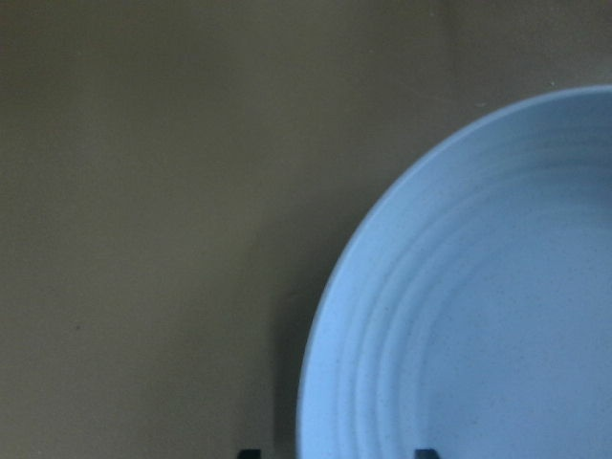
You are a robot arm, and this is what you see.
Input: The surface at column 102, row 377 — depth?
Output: about 0.165 meters
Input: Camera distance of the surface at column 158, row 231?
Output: about 0.171 meters
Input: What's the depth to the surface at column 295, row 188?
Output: about 0.174 meters
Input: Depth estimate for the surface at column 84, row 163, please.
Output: about 0.172 meters
